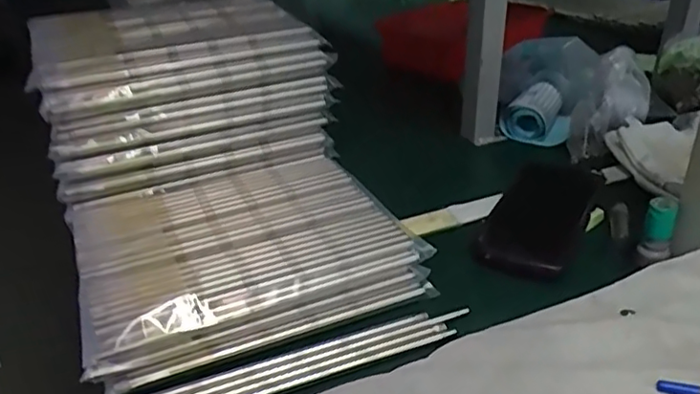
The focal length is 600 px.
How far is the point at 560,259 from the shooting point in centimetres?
50.3

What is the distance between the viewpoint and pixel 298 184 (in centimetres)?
54.2

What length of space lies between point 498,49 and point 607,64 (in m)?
0.120

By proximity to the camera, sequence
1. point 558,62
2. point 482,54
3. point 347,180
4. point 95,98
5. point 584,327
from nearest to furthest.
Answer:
point 584,327 < point 95,98 < point 347,180 < point 482,54 < point 558,62

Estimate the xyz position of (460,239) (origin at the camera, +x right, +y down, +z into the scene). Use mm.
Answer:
(99, 38, 538)

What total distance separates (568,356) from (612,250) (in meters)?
0.148

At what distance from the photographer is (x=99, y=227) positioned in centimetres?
49.2

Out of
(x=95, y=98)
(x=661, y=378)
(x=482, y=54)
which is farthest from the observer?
(x=482, y=54)

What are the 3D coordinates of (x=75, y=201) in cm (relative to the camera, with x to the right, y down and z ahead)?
(-23.8, 0.4, 52.1)

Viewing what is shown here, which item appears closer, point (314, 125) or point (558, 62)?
point (314, 125)

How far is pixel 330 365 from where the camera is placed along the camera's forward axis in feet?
1.362

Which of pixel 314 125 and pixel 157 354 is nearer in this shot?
pixel 157 354

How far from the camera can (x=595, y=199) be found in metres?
0.568

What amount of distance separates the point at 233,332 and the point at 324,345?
0.212 feet

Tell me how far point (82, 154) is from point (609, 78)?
544mm

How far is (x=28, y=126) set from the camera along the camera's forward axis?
1.611 feet

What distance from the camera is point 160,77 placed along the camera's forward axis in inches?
20.32

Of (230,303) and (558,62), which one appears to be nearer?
(230,303)

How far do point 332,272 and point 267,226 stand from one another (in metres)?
0.077

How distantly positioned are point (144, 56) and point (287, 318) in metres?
0.266

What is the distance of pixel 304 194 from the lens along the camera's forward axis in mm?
530

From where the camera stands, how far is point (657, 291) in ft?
1.514

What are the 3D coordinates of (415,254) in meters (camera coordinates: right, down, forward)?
(0.050, 0.044, 0.461)
